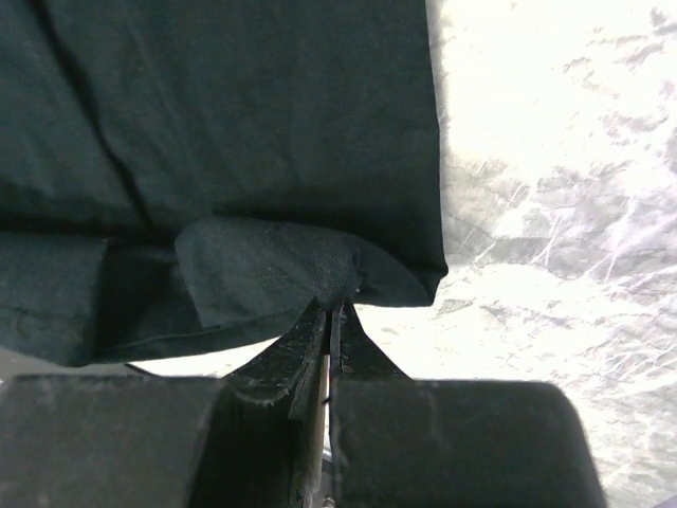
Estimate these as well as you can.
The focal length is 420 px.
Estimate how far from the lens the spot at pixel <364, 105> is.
Roughly 15.1 centimeters from the viewpoint.

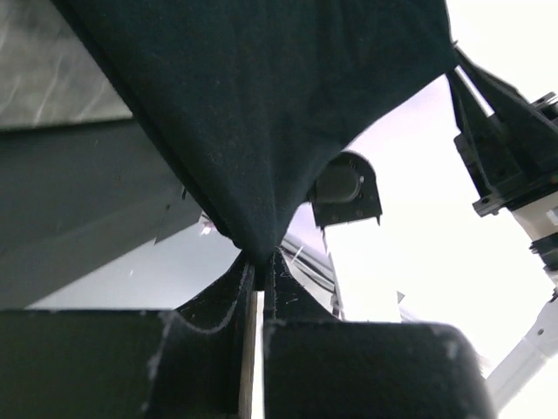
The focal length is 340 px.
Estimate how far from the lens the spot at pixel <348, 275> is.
Roughly 33.0 centimeters from the viewpoint.

